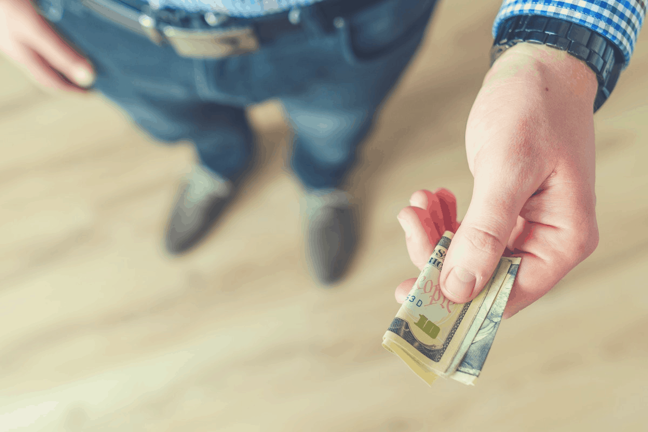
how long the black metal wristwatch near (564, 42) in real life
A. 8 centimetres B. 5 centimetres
A. 8 centimetres
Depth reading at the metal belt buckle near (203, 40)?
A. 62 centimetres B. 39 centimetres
B. 39 centimetres
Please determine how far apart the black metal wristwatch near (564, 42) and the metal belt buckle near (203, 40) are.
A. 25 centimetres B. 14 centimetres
A. 25 centimetres
